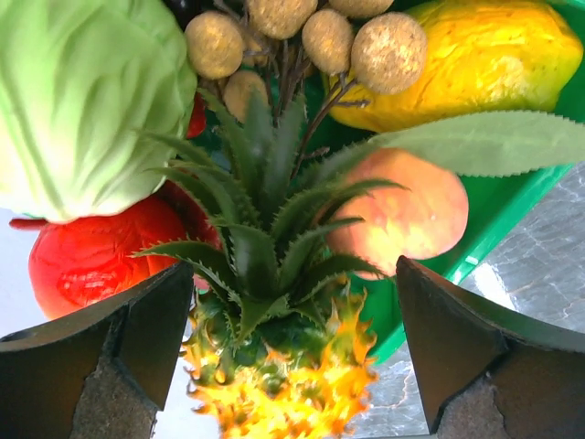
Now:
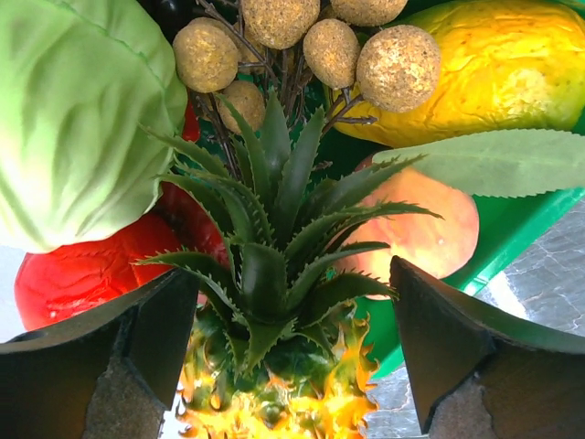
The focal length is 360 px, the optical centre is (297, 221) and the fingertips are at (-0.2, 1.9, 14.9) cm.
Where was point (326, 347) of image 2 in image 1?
[319, 321]
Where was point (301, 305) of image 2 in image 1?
[294, 283]
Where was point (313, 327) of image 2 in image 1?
[306, 303]
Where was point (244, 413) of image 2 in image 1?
[248, 386]
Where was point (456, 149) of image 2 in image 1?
[444, 131]
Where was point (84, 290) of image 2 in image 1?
[97, 264]
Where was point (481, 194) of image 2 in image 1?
[470, 174]
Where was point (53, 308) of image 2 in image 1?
[67, 280]
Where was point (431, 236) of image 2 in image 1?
[424, 211]
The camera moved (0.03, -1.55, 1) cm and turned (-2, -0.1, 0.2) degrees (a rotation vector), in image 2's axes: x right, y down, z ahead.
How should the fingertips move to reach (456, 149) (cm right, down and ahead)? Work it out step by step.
Match in image 1: (444, 131)
Lens distortion: small
Corrected for the turn = (444, 131) rotated by (2, 0.1, -0.2) degrees = (446, 117)
Parallax in y = 117 - 149 = -32 px
Pixels from centre = 117 - 221 = -104 px
Depth = (focal length × move down - pixels from centre × move ahead) / parallax = (360 × (-1.55) - (-104) × 1) / (-32) = (-558 - (-104)) / (-32) = -454 / (-32) = 14.2 cm
Right of the camera = (x - centre x) × depth / focal length = (456 - 297) × 14.2 / 360 = 6.3 cm
Down from the camera = (y - centre y) × depth / focal length = (149 - 221) × 14.2 / 360 = -2.8 cm
Offset = (right, down, depth) - fingertips = (6.3, -2.8, 14.2) - (-0.2, 1.9, 14.9) = (6.5, -4.7, -0.7) cm
Between the fingers? no
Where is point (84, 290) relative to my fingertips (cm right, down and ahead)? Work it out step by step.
Match in image 1: (97, 264)
Lens distortion: small
Corrected for the turn = (97, 264) rotated by (2, 0.1, -0.2) degrees = (99, 252)
Parallax in y = 252 - 290 = -38 px
Pixels from centre = 252 - 221 = 31 px
Depth = (focal length × move down - pixels from centre × move ahead) / parallax = (360 × (-1.55) - 31 × 1) / (-38) = (-558 - 31) / (-38) = -589 / (-38) = 15.5 cm
Right of the camera = (x - centre x) × depth / focal length = (84 - 297) × 15.5 / 360 = -9.2 cm
Down from the camera = (y - centre y) × depth / focal length = (290 - 221) × 15.5 / 360 = 3.0 cm
Offset = (right, down, depth) - fingertips = (-9.2, 3.0, 15.5) - (-0.2, 1.9, 14.9) = (-9.0, 1.1, 0.6) cm
Between the fingers? no
